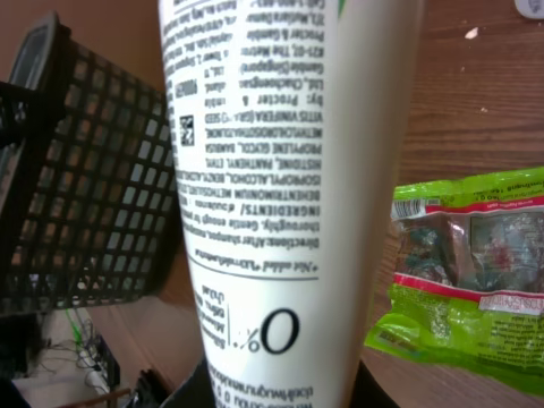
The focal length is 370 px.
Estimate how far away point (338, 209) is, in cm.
5.2
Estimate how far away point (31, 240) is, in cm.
47.4
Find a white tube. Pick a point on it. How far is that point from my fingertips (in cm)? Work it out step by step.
Where the fingertips would meet: at (279, 337), depth ≈ 9.5 cm
White tube: at (289, 71), depth ≈ 4.7 cm
Ahead = object depth - fingertip depth = 4.7 - 9.5 = -4.8 cm
Right of the fingertips ≈ 0.1 cm
Down from the fingertips ≈ -5.2 cm
Total distance = √(ahead² + right² + down²) = √((-4.8)² + 0.1² + (-5.2)²) = 7.1 cm
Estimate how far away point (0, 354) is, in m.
3.07
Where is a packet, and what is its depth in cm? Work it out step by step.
Position in the image: (468, 319)
Opposite edges: (458, 181), (467, 369)
Size in pixels = √((467 - 458)² + (369 - 181)²) = 188 px
Real size ≈ 15.2 cm
Depth = focal length · real size / size in pixels = 370 · 15.2 / 188 = 29.9 cm
